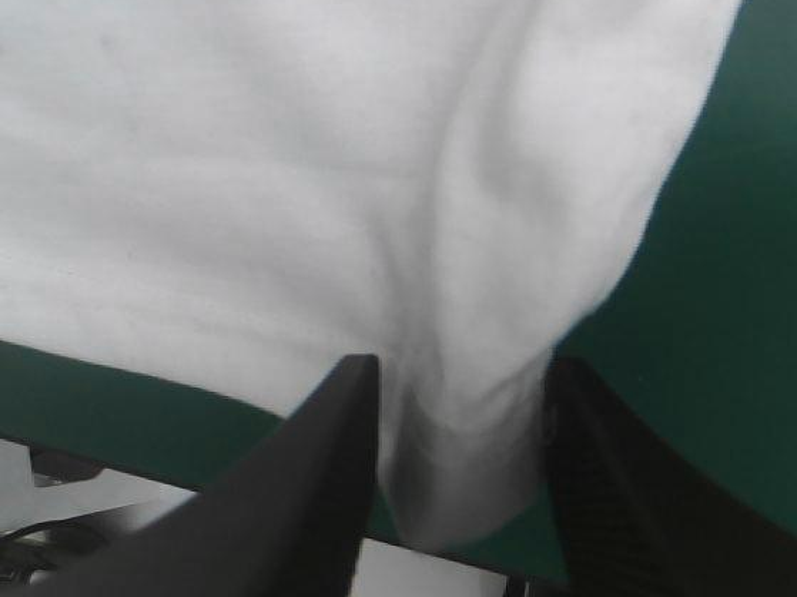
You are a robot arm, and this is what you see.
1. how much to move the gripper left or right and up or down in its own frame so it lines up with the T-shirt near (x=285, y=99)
left 1.2 in, up 2.0 in
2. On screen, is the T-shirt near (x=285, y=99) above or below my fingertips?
above
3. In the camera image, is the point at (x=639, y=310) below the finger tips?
no
